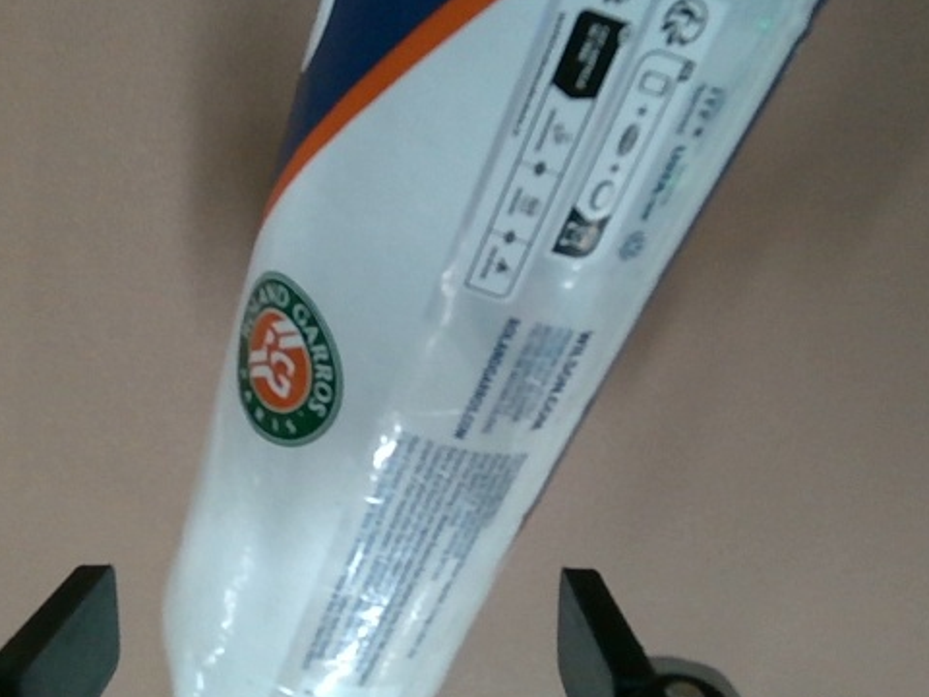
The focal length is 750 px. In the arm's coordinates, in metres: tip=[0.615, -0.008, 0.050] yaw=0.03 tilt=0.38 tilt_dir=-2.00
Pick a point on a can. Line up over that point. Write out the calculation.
Can: at (554, 37)
Going straight down, the gripper lands at: (338, 611)
Gap right in the picture ~ 0.037 m
Gap up in the picture ~ 0.118 m
Picture right, in the arm's axes = (cos(yaw), sin(yaw)) = (cos(0.03), sin(0.03)) = (1.000, 0.030)
Picture up, in the arm's axes = (-sin(yaw), cos(yaw)) = (-0.030, 1.000)
Move = gap right * picture right + gap up * picture up = 0.037 * (1.000, 0.030) + 0.118 * (-0.030, 1.000) = (0.033, 0.119) m
New position = tip + move = (0.615, -0.008) + (0.033, 0.119) = (0.648, 0.111) m
Distance to move = sqrt(0.033**2 + 0.119**2) = 0.123 m
Already lined up (within 0.02 m)? 0.123 >= 0.02, so no
